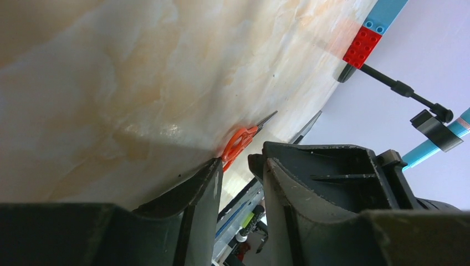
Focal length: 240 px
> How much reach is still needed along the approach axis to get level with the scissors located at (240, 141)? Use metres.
0.020 m.
